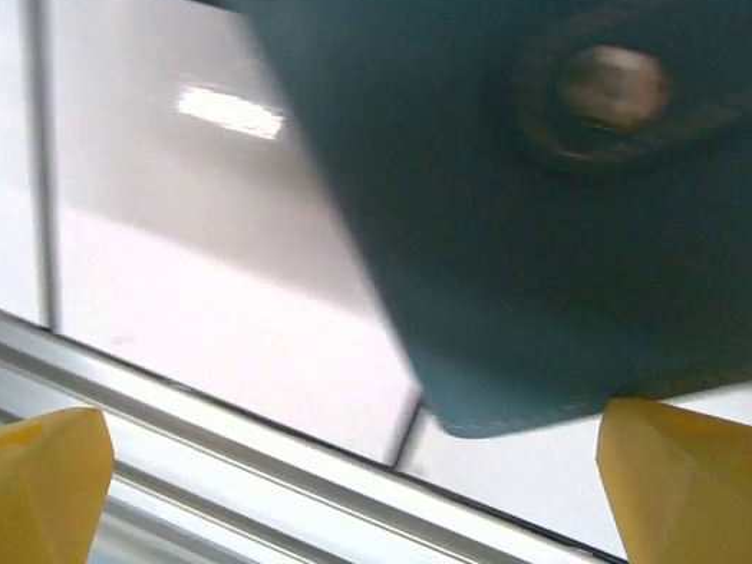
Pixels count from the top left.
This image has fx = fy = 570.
**To center the gripper on the round metal snap, go left or right?
A) right
B) left**
A

**The holder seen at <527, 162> is how far from the camera?
A) 0.134 m
B) 0.094 m
C) 0.191 m**
B

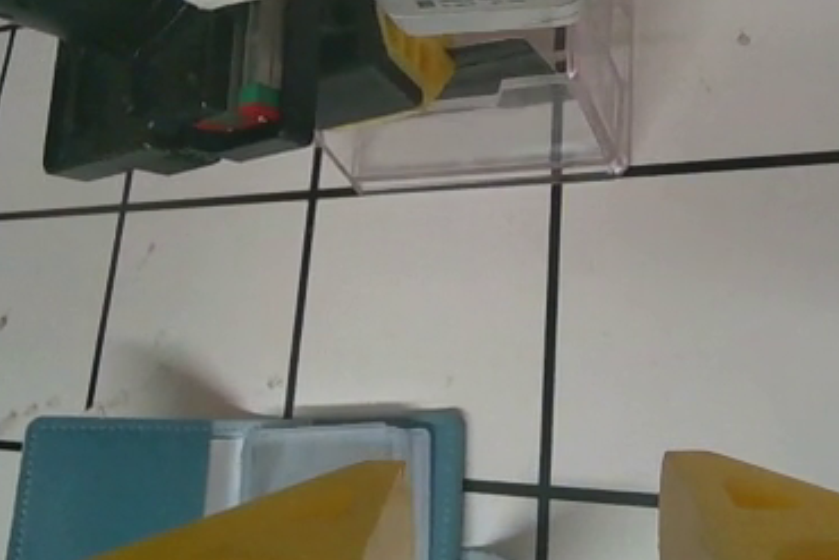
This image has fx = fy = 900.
**To center the gripper on the credit card seen at <316, 450>, go left or right?
A) right
B) left**
B

**The credit card seen at <316, 450> is how far from the camera?
A) 0.292 m
B) 0.547 m**
A

